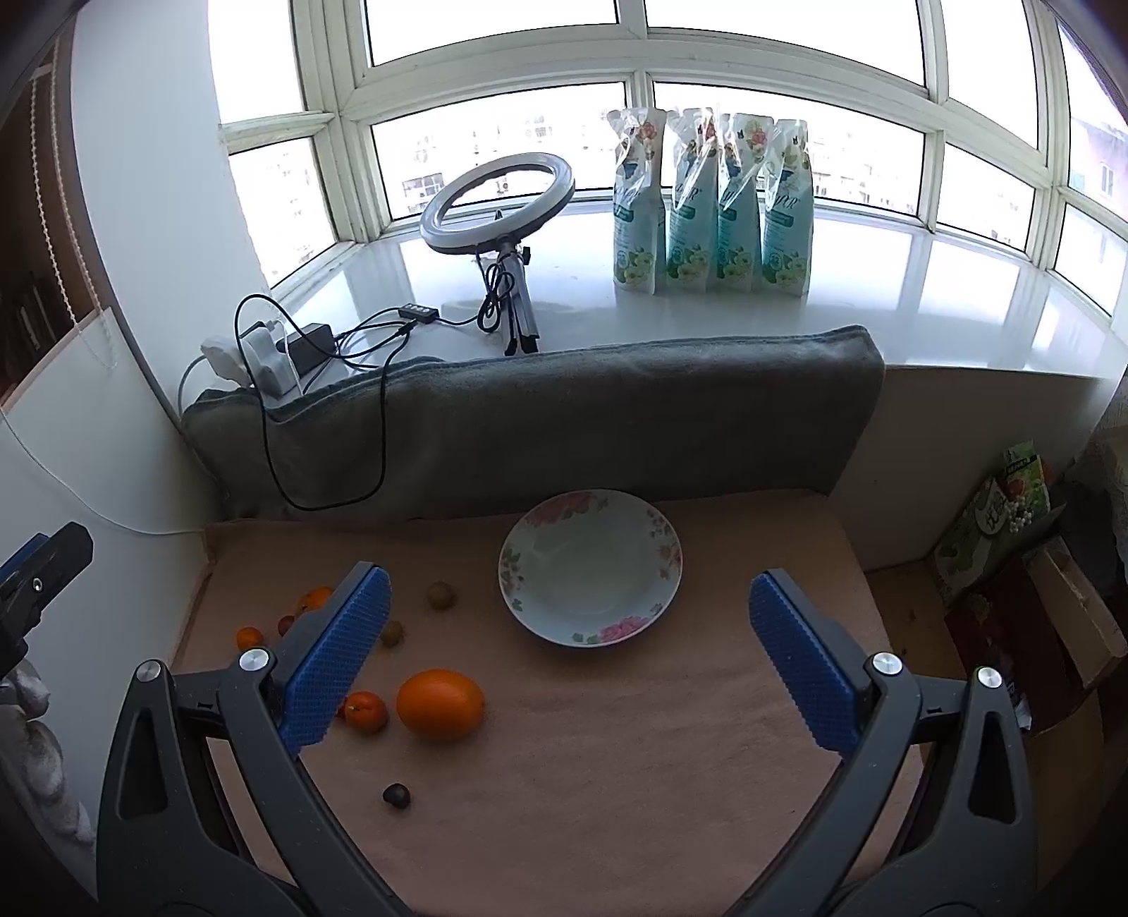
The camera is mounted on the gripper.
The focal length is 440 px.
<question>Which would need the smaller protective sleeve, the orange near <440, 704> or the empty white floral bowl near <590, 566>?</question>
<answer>the orange</answer>
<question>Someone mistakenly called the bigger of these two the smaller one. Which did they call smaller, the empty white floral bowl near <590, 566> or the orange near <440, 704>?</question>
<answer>the empty white floral bowl</answer>
